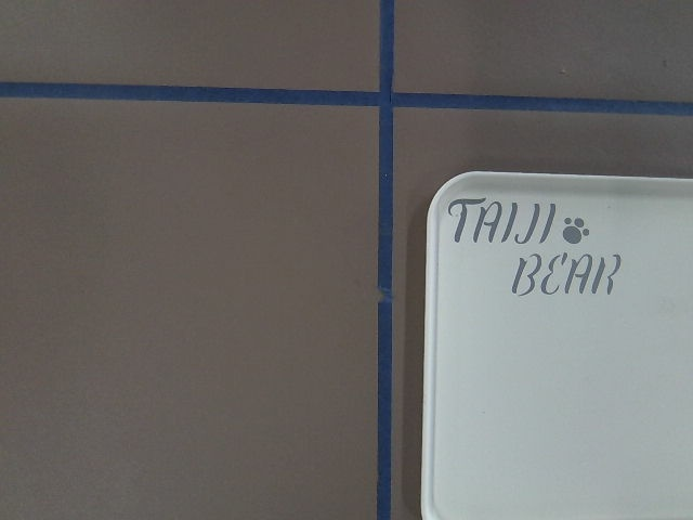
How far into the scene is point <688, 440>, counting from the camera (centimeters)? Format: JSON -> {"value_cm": 37.5}
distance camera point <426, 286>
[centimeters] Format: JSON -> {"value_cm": 35.1}
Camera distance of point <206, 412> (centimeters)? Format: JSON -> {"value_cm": 34.8}
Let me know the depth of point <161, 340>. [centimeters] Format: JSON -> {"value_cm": 34.4}
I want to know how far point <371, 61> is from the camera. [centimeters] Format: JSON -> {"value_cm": 34.8}
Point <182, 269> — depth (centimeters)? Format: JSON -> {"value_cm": 34.3}
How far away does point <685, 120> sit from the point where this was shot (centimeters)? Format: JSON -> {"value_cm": 36.8}
